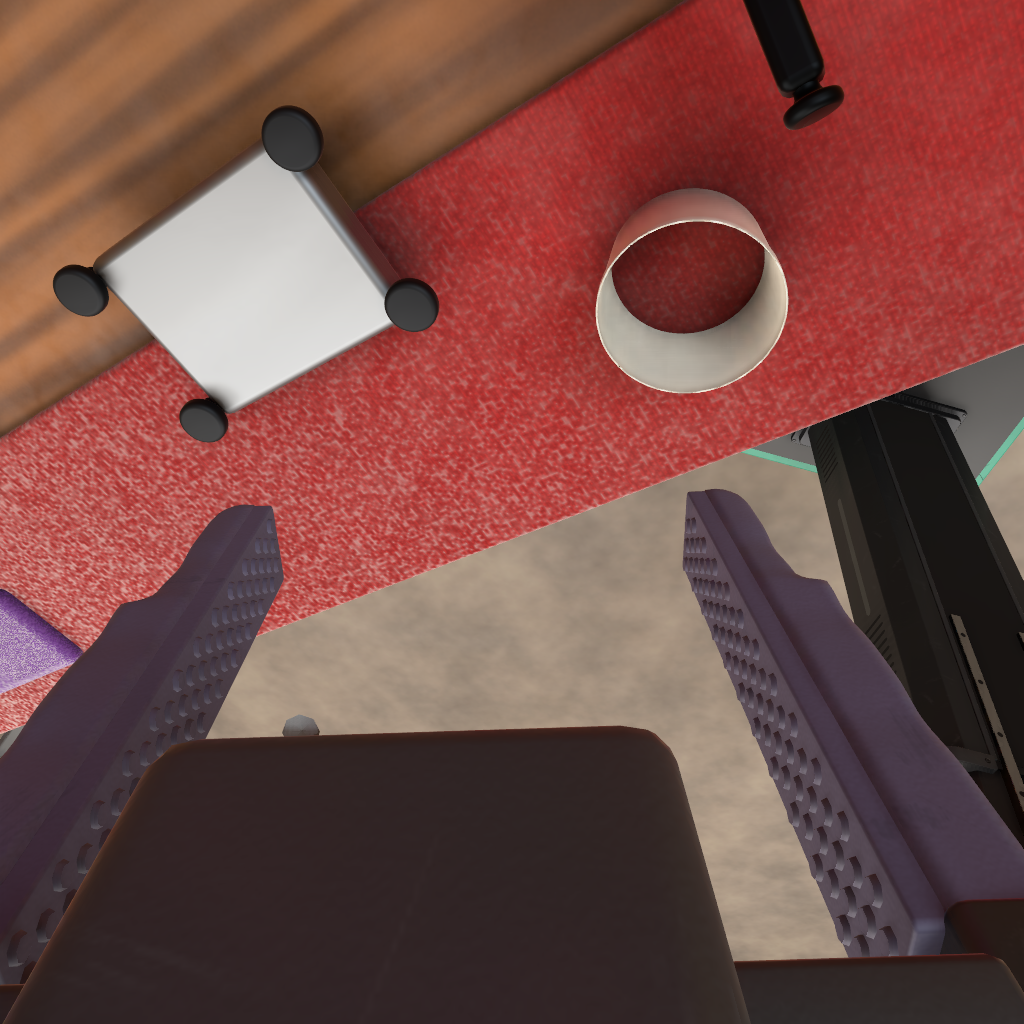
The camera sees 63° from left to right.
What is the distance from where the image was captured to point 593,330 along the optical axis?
59.9cm

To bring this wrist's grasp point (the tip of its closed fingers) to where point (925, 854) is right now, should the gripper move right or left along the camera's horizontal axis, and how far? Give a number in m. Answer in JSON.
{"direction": "right", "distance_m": 0.045}

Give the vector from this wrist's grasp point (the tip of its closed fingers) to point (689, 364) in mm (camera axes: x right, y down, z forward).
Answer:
(126, -104, 396)

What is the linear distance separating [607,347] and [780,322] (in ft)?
0.348

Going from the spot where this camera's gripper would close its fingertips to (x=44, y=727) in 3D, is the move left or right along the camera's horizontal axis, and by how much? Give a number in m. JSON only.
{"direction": "left", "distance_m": 0.051}

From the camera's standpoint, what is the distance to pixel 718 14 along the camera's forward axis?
0.466m

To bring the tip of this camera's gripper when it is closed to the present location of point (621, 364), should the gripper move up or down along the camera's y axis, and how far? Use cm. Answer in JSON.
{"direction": "up", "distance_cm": 10.0}

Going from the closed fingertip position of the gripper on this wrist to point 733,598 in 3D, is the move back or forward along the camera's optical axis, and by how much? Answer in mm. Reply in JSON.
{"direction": "back", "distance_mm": 37}

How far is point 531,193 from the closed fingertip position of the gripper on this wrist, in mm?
430

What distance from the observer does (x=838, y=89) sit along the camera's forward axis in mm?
382

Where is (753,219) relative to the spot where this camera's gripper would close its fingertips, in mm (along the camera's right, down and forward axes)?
(156, -187, 353)

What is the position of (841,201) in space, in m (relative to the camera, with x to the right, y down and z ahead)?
(0.205, -0.193, 0.521)

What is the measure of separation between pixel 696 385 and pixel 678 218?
11.3cm

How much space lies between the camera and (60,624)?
35.57 inches

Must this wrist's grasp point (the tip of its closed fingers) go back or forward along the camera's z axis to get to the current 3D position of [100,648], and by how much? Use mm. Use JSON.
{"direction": "back", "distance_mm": 50}

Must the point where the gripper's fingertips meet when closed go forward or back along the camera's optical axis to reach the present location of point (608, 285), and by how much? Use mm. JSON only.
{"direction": "forward", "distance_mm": 388}

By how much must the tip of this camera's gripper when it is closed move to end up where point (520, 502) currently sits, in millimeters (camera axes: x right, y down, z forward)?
(13, -13, 542)

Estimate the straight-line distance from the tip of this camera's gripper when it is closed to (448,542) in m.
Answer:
0.585

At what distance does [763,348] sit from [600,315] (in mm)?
104

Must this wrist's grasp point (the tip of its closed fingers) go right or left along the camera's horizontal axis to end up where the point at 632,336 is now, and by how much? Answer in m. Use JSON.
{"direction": "right", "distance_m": 0.088}
